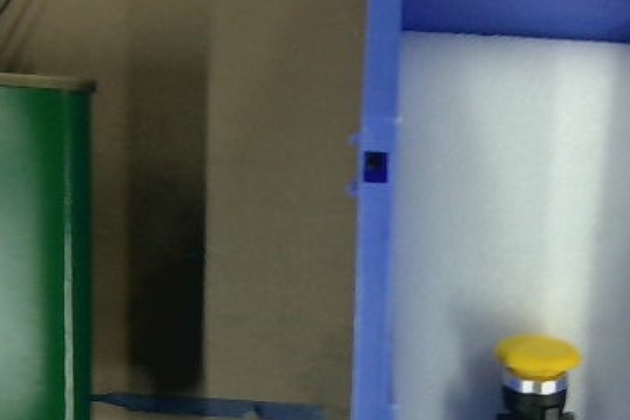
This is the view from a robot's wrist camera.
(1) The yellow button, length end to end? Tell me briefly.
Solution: The estimated length of the yellow button is 39 mm.
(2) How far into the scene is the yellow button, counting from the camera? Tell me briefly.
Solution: Seen from the camera, the yellow button lies at a depth of 360 mm.
